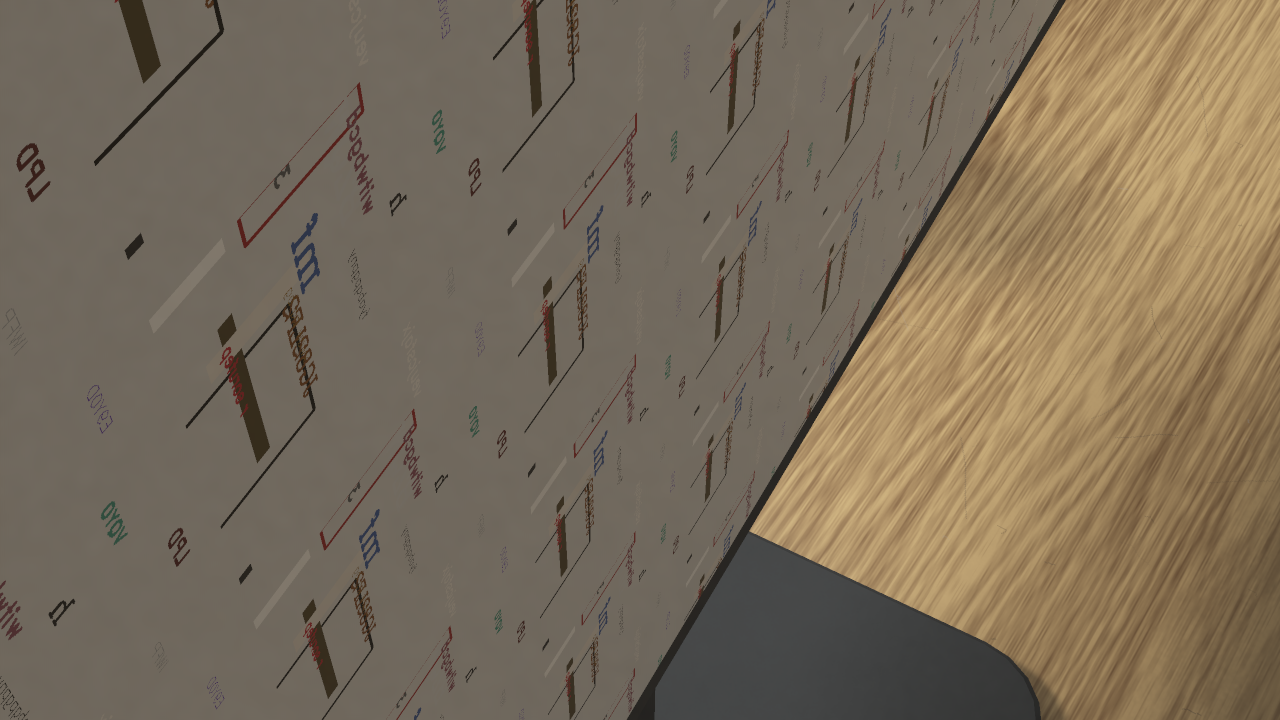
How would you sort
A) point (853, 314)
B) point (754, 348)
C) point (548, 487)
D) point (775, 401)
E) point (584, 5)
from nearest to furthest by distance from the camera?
1. point (584, 5)
2. point (548, 487)
3. point (754, 348)
4. point (775, 401)
5. point (853, 314)

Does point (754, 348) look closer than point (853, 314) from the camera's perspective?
Yes

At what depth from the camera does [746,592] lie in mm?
548

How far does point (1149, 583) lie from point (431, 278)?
0.394m

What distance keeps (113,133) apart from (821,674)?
40.9cm

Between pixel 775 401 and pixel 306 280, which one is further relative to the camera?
pixel 775 401

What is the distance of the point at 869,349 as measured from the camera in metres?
0.613

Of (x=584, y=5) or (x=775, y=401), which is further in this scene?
(x=775, y=401)

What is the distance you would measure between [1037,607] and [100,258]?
441 millimetres

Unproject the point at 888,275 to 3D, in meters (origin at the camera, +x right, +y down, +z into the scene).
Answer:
(0.064, -0.022, 0.477)

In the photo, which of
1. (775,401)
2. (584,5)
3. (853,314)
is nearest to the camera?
(584,5)

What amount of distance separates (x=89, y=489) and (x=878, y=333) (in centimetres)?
46.6

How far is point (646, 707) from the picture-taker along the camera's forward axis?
473 mm

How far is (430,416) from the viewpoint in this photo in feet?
0.773

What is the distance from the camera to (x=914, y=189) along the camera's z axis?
0.462 metres

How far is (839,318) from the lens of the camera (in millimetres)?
443

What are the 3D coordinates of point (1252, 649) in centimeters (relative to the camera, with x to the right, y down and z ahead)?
(18.0, 8.5, 54.9)

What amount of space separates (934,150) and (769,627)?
155mm

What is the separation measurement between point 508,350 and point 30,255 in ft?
0.358

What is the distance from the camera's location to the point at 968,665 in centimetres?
53.5

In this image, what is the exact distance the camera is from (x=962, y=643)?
53.9 centimetres

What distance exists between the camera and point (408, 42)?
19.0 centimetres

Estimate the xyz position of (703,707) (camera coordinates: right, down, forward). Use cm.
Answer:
(1.8, 9.8, 52.7)
